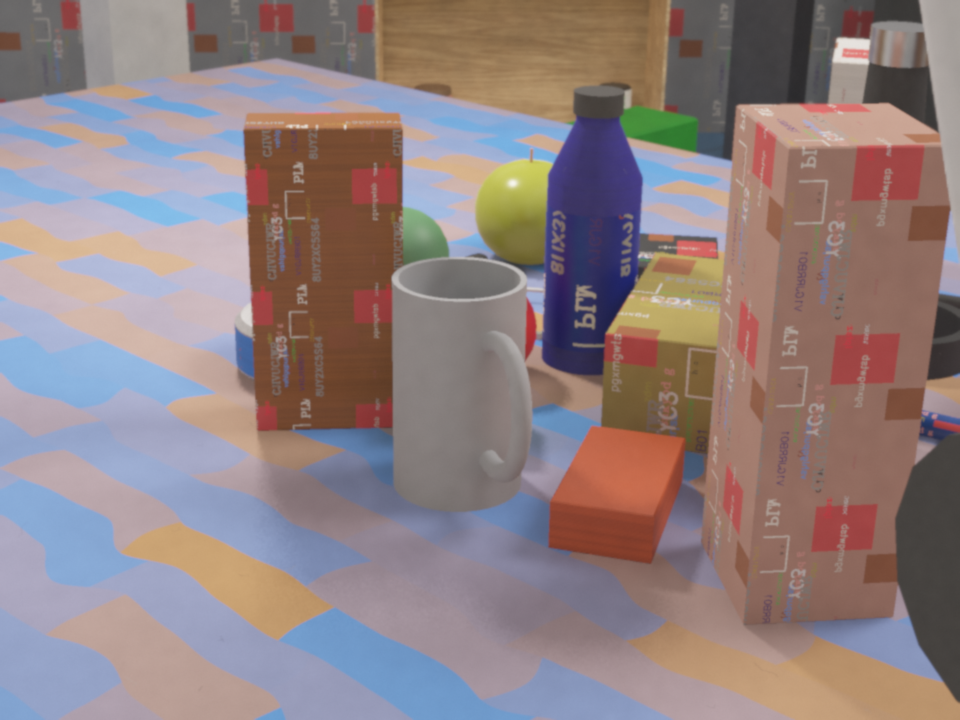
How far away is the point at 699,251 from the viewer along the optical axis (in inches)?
42.20

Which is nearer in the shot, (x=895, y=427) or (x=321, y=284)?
(x=895, y=427)

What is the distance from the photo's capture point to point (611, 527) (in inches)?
27.56

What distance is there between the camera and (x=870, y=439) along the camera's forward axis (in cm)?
62.5

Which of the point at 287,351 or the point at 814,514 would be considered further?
the point at 287,351

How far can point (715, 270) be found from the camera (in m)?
0.904

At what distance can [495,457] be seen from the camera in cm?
73.4

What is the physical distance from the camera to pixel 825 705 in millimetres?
600

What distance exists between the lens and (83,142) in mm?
1424

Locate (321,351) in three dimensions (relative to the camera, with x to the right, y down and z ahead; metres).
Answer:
(-0.087, -0.005, 0.816)

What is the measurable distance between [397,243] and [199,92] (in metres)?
0.911

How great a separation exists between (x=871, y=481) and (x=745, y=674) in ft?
0.320

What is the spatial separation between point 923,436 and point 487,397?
27.1cm

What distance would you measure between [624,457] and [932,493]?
0.398m

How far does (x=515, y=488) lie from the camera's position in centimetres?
76.3

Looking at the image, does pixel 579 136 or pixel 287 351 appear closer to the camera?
pixel 287 351

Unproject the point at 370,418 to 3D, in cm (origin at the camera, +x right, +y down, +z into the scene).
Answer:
(-6.1, 3.3, 83.4)
